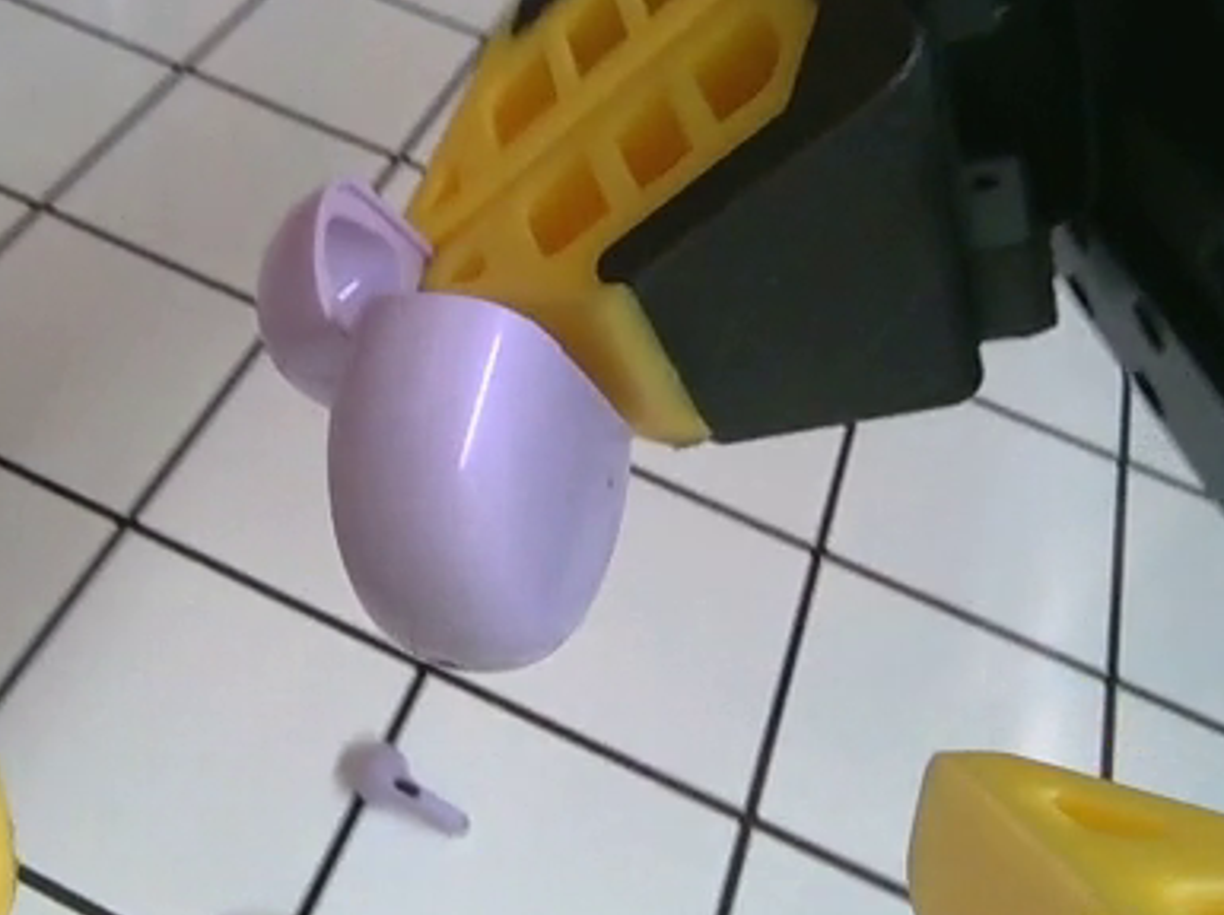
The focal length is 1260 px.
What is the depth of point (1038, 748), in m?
0.382
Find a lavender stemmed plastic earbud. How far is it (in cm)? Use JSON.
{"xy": [383, 783], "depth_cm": 33.2}
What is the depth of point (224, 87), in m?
0.522
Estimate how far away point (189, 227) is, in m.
0.466
